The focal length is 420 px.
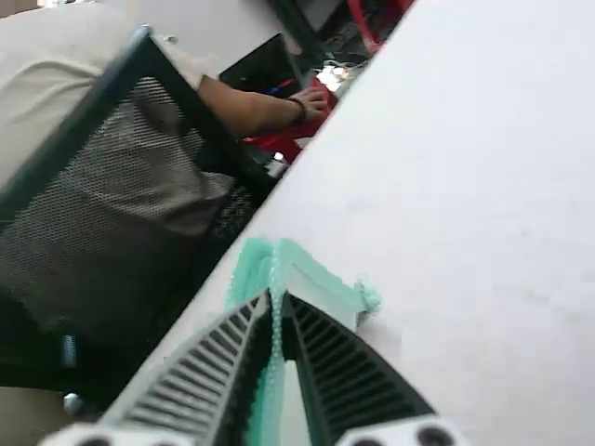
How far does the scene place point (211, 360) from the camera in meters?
0.100

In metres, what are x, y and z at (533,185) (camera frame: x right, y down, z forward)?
(0.149, -0.024, 0.269)

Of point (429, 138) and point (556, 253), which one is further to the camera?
point (429, 138)

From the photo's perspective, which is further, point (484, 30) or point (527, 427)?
point (484, 30)

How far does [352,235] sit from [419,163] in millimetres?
80

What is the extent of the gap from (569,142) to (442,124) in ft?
0.346

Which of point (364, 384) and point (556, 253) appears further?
point (556, 253)

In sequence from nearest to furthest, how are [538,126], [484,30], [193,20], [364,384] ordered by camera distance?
[364,384]
[538,126]
[484,30]
[193,20]

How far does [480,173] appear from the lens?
0.986ft

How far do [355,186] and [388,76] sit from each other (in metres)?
0.154

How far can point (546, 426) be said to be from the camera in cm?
19.0

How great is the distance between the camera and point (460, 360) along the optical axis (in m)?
0.231

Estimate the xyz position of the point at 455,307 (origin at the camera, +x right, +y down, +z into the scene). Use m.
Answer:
(0.093, 0.050, 0.251)

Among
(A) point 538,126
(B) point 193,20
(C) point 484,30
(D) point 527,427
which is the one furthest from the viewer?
(B) point 193,20

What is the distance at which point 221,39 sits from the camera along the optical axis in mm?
2290

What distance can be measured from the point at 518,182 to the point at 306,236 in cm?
17.5

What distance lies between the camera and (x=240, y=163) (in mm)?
656

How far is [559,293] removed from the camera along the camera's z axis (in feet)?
0.724

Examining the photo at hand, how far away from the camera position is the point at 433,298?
263mm

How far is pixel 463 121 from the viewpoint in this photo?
0.343 meters

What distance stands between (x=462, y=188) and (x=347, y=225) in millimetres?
96

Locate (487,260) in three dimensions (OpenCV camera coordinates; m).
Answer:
(0.115, 0.023, 0.257)

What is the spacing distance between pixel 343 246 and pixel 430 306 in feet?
0.320
